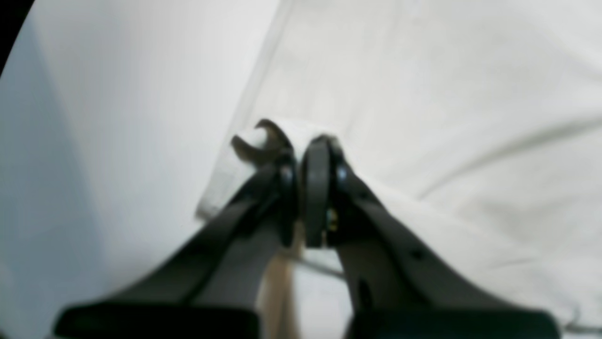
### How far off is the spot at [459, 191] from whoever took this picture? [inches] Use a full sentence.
The estimated depth of the spot at [459, 191] from the camera is 6.6 in.

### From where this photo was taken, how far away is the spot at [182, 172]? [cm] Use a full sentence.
Seen from the camera, the spot at [182, 172] lies at a depth of 15.4 cm.

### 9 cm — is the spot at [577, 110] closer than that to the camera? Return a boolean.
False

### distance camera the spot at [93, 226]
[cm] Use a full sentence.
Seen from the camera, the spot at [93, 226] lies at a depth of 15.1 cm.

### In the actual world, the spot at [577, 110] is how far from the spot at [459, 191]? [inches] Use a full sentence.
The estimated distance from the spot at [459, 191] to the spot at [577, 110] is 4.0 in.

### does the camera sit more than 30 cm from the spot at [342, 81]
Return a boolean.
False

